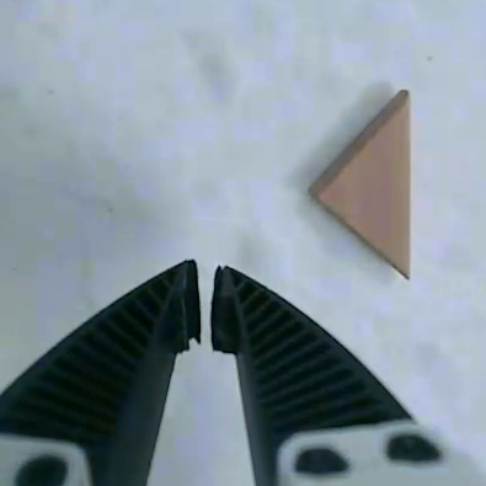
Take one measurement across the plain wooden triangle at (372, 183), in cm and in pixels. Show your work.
Real size ≈ 2.4 cm
Opposite edges: (313, 183), (410, 183)
Apparent size = 410 - 313 = 97 px
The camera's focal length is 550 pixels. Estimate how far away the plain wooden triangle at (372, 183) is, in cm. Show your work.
Depth = focal length * real size / apparent size = 550 * 2.4 / 97 = 13.6 cm
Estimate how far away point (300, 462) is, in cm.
7.4
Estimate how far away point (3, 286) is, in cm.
15.9
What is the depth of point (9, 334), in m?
0.162
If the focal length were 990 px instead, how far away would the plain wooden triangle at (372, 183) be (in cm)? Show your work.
Depth = focal length * real size / apparent size = 990 * 2.4 / 97 = 24.5 cm
